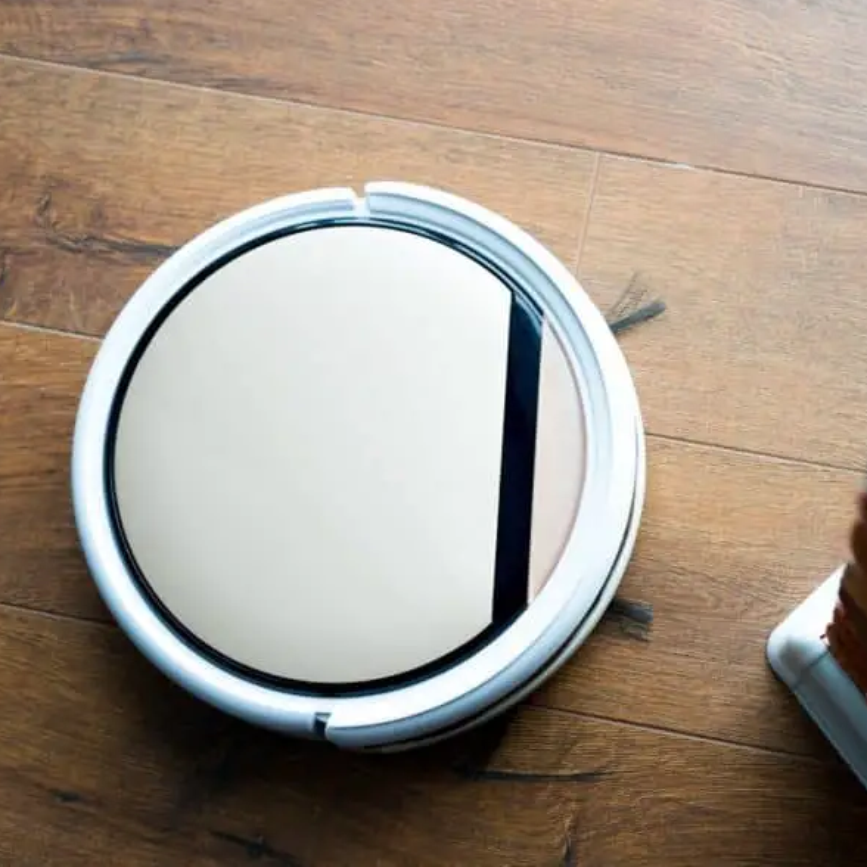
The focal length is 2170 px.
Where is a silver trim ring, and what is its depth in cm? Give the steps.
Location: (543, 612)
Edge pixels: (77, 490), (643, 476)
Size in pixels = sqrt((643 - 77)^2 + (490 - 476)^2) = 566 px
True size ≈ 30.0 cm
Depth = focal length * true size / size in pixels = 2170 * 30.0 / 566 = 115.0 cm
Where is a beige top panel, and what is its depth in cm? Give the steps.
Location: (325, 453)
Edge pixels: (279, 676), (366, 227)
Size in pixels = sqrt((366 - 279)^2 + (676 - 227)^2) = 457 px
True size ≈ 23.9 cm
Depth = focal length * true size / size in pixels = 2170 * 23.9 / 457 = 113.5 cm
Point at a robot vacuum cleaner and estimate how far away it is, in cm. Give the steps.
Location: (357, 468)
Edge pixels: (77, 512), (639, 418)
Size in pixels = sqrt((639 - 77)^2 + (512 - 418)^2) = 570 px
True size ≈ 29.9 cm
Depth = focal length * true size / size in pixels = 2170 * 29.9 / 570 = 113.8 cm
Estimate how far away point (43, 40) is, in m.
1.320
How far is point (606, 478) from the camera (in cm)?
114.9
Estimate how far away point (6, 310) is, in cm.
127.8
